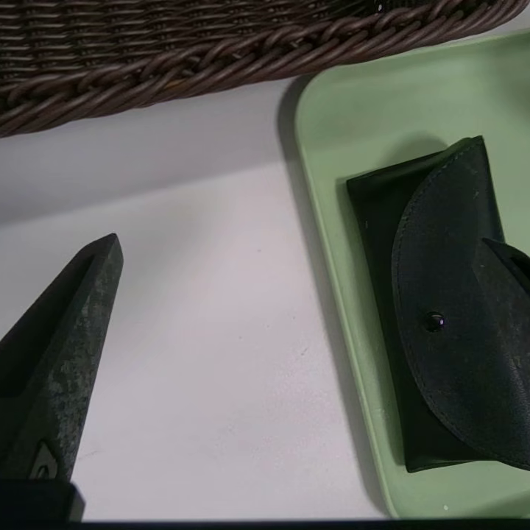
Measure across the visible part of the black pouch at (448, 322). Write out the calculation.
True size: about 15.8 cm
Edge pixels: (413, 160), (478, 459)
Apparent size = sqrt((478 - 413)^2 + (459 - 160)^2) = 306 px
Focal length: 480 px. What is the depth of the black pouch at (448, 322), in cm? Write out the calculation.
Depth = focal length * true size / apparent size = 480 * 15.8 / 306 = 24.8 cm
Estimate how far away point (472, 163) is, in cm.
23.7
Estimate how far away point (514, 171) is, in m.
0.281
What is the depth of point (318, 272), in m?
0.267
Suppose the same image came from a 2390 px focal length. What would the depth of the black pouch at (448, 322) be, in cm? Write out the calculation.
Depth = focal length * true size / apparent size = 2390 * 15.8 / 306 = 123.4 cm
